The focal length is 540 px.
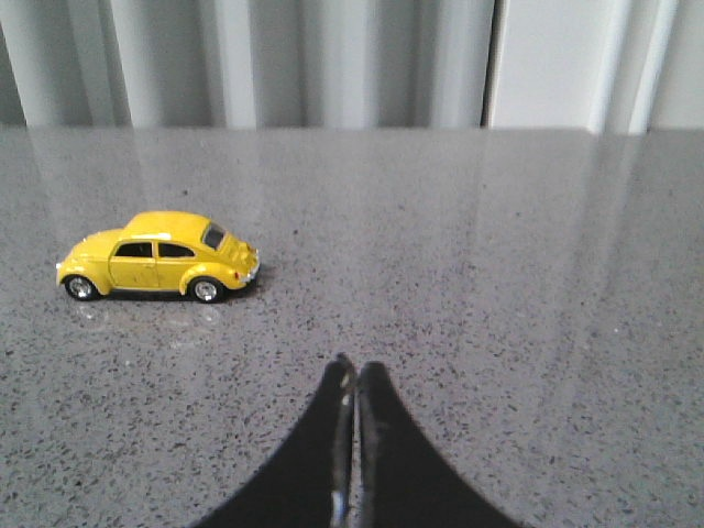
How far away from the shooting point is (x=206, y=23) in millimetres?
611

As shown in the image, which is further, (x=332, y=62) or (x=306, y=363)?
(x=332, y=62)

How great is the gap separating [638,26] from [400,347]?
0.498 m

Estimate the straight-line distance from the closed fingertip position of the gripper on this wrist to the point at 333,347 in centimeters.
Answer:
15.4

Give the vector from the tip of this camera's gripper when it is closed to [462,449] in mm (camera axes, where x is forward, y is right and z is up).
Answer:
(96, 41, -46)

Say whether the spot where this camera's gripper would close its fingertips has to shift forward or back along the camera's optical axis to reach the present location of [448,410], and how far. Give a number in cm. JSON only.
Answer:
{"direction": "forward", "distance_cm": 11.4}

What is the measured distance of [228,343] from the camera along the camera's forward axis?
27.3cm

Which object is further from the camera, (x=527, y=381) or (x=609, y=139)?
(x=609, y=139)

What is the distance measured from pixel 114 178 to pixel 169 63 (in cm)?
21.6

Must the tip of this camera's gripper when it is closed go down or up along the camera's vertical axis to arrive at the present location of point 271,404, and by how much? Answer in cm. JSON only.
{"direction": "down", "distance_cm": 3.4}

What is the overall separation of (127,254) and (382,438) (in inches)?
10.13

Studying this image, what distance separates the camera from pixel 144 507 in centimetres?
19.0

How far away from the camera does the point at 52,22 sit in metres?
0.614

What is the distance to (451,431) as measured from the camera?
0.726 ft

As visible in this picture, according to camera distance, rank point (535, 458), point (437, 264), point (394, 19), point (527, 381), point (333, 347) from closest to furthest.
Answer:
1. point (535, 458)
2. point (527, 381)
3. point (333, 347)
4. point (437, 264)
5. point (394, 19)

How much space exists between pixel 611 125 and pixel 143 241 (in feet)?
1.784

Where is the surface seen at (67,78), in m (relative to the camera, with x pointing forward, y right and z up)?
(0.646, -0.343, 0.206)

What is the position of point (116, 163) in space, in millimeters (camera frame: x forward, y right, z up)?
(521, -231, 85)

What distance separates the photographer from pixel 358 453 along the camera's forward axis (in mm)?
189

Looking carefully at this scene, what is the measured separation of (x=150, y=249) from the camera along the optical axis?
0.299 meters

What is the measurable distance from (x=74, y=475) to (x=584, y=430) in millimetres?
200

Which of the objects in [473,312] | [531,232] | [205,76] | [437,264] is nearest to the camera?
[473,312]

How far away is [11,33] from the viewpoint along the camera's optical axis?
60.6cm

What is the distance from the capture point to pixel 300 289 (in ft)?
1.046

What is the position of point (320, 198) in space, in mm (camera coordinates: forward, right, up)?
(444, -29, 44)

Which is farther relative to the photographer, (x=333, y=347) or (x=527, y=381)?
(x=333, y=347)

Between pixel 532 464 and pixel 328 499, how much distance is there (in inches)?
6.48
